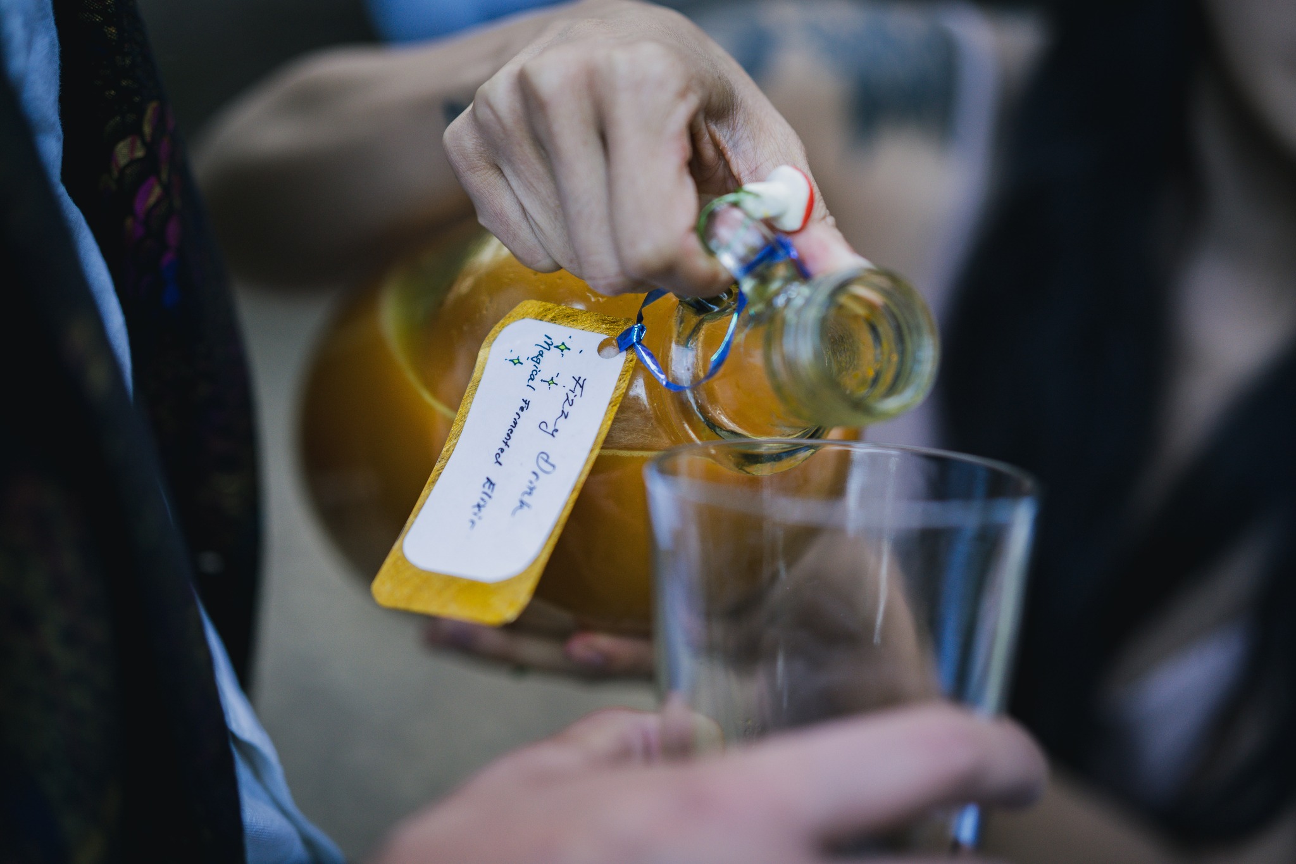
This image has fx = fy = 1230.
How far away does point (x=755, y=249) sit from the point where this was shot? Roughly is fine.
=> 27 cm
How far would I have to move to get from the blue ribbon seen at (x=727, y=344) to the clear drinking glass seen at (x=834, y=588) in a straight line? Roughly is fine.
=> 6 cm
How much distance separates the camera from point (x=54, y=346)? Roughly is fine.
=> 21 cm
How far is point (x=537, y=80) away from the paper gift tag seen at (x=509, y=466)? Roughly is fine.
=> 9 cm
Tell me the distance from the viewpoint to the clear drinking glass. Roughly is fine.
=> 28 cm
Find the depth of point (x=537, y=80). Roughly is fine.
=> 27 cm
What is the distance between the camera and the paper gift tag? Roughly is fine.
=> 30 cm
